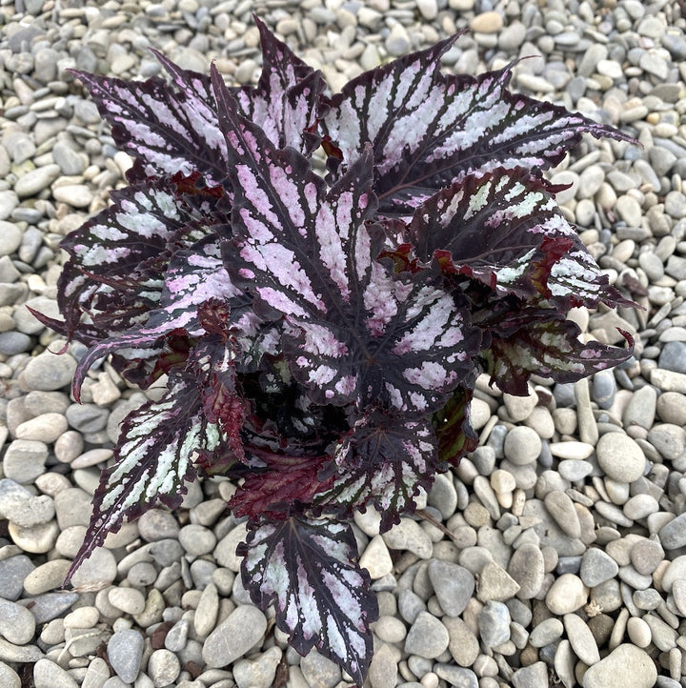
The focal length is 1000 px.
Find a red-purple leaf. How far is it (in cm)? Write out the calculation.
Position in the image: (337, 282)
Opposite edges: (214, 76), (434, 408)
Size in pixels = sqrt((434 - 214)**2 + (408 - 76)**2) = 398 px
True size ~ 21.9 cm
Distance = focal length * true size / size in pixels = 1000 * 21.9 / 398 = 55.0 cm
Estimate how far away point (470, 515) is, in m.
0.76
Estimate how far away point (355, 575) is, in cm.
67.9
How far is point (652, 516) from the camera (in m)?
0.74
